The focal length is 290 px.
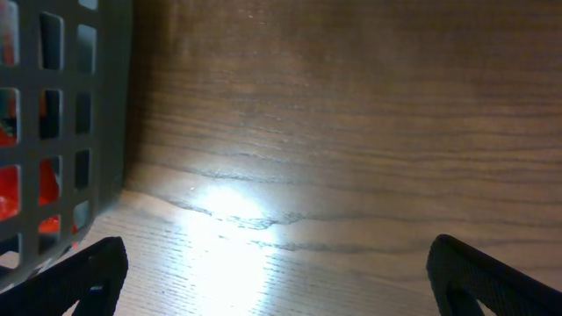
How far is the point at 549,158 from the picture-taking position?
0.551 ft

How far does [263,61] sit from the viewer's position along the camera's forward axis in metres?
0.19

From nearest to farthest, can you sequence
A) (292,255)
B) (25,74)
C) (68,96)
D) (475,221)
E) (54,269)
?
(54,269)
(25,74)
(68,96)
(475,221)
(292,255)

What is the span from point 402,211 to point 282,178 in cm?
8.5

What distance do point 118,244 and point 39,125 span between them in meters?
0.11

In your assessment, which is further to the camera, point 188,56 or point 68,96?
point 188,56

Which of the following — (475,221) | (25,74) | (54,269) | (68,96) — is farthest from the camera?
(475,221)

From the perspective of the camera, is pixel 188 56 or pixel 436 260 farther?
pixel 188 56

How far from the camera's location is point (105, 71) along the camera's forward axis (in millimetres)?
181

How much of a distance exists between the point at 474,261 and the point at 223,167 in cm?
16.9

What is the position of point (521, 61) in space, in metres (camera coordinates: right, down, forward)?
(0.140, -0.055, 0.162)

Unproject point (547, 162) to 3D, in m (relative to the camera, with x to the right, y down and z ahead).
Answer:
(0.161, 0.004, 0.168)

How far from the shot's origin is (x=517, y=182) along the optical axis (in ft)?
0.57

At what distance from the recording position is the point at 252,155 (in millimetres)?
207

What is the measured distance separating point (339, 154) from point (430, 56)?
8.1cm

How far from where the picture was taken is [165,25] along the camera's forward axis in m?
0.20

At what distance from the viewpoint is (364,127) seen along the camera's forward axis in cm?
18.7

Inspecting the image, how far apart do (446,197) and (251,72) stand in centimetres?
15.4

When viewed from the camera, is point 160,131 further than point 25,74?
Yes

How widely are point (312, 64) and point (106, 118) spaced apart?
0.469 feet

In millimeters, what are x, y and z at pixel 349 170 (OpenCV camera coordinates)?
(48, 10, 194)

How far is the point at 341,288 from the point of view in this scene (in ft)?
0.69

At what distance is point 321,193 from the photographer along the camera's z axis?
0.660 feet
